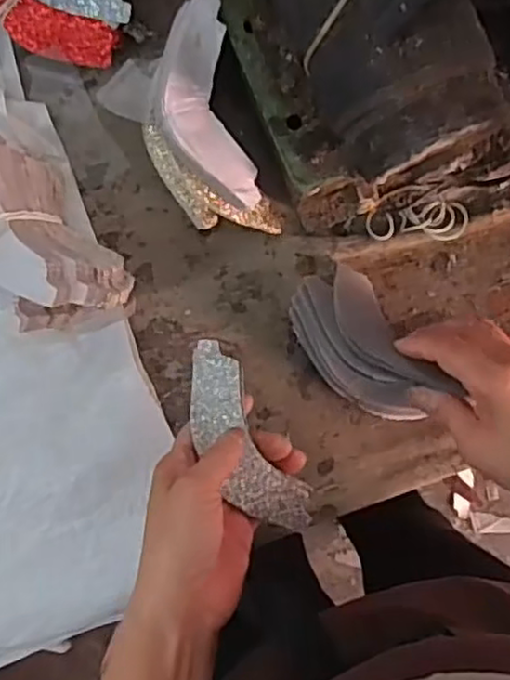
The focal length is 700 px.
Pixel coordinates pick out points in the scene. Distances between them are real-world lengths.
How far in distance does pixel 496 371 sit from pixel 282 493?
0.15m

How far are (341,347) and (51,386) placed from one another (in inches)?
8.81

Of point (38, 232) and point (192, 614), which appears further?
point (38, 232)

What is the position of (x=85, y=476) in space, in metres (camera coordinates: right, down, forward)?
(-0.128, 0.101, 0.521)

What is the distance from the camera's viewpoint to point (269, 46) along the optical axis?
441mm

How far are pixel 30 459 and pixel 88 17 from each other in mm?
333

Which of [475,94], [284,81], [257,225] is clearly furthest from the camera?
[257,225]

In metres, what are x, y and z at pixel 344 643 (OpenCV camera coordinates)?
(0.049, 0.168, 0.402)

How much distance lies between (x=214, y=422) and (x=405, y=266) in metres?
0.19

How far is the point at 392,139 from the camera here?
365mm

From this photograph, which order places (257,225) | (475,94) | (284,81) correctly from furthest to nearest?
(257,225)
(284,81)
(475,94)

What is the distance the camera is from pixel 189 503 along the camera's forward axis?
1.231ft

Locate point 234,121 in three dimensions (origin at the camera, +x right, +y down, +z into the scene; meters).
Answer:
(-0.016, -0.167, 0.521)

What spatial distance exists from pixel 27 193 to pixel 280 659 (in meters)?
0.33

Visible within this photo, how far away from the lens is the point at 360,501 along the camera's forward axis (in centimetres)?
52.6

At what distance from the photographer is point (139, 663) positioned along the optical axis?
1.129ft

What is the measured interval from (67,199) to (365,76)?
25.8cm

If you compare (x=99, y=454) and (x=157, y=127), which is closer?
(x=157, y=127)

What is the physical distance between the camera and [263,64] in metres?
0.44

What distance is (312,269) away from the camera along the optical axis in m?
0.52

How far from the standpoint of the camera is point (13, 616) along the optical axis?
1.744 ft

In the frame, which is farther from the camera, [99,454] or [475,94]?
[99,454]

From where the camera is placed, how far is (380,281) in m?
0.52
